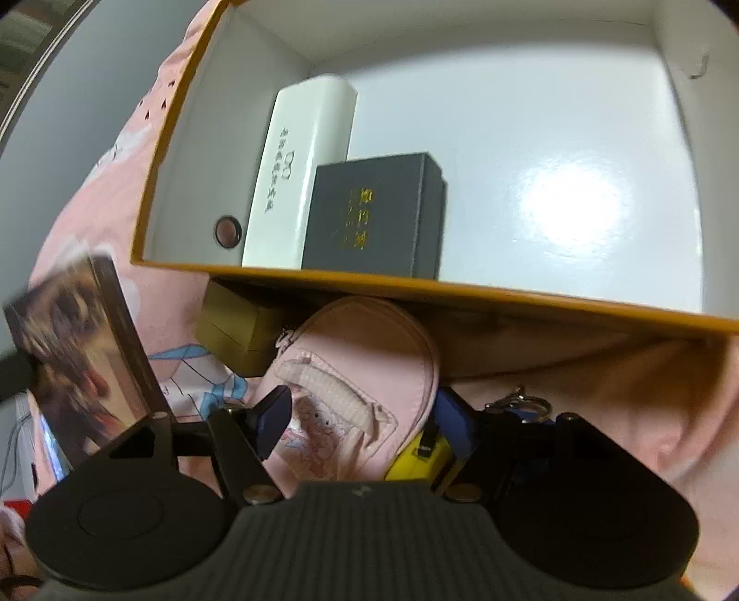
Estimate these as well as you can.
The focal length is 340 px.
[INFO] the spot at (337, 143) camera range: 22.3 centimetres
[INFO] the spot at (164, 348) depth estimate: 22.3 centimetres
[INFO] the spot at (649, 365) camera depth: 12.7 centimetres
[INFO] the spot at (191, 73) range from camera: 16.9 centimetres
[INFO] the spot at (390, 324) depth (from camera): 16.5 centimetres
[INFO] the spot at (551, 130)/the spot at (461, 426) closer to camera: The spot at (461, 426)
